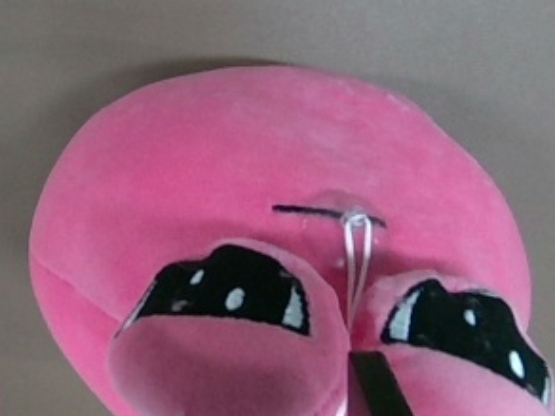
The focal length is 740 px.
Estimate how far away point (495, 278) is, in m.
0.228
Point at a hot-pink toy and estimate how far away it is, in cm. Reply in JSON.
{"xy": [246, 225], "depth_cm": 21.7}
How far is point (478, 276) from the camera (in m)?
0.221
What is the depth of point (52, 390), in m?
0.366
